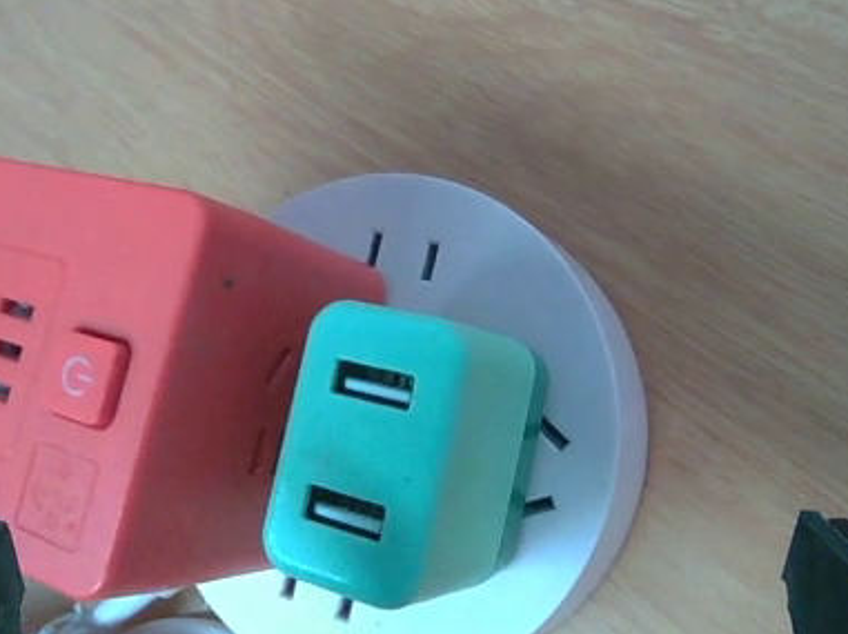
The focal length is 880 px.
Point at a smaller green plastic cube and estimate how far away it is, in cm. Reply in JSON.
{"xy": [401, 452], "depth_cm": 11.8}
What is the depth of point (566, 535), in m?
0.15
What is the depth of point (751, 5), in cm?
18.6
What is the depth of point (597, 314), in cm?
15.7
